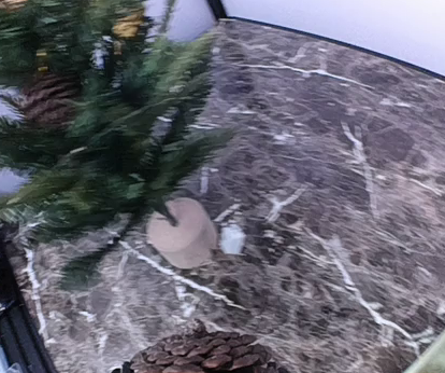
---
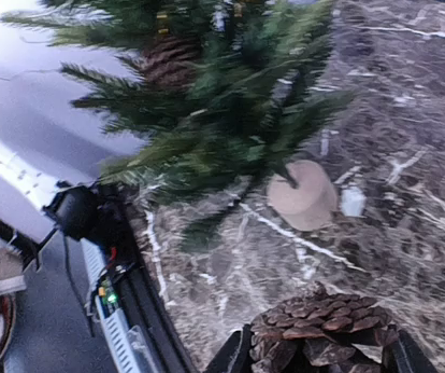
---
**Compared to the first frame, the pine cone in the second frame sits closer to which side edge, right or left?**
right

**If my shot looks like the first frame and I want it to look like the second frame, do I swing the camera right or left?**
left

